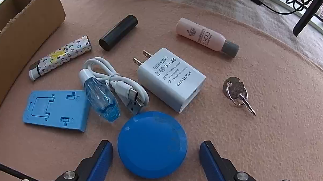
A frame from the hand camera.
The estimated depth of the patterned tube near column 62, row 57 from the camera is one hundred fifty-four millimetres.
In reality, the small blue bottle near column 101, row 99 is eighteen millimetres wide.
